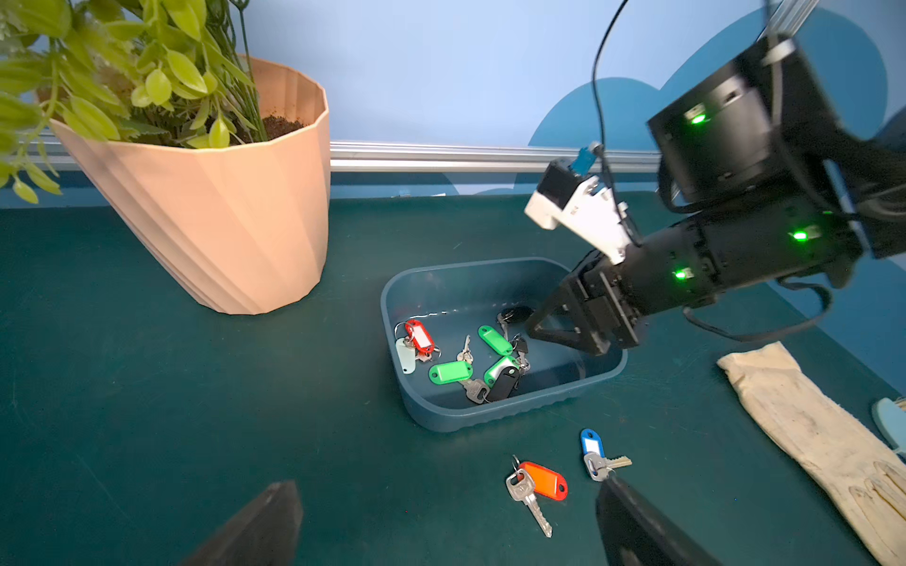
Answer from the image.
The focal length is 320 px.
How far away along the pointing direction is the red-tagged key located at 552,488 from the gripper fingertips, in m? 0.115 m.
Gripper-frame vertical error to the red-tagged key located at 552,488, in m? 0.178 m down.
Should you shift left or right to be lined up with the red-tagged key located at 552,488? Right.
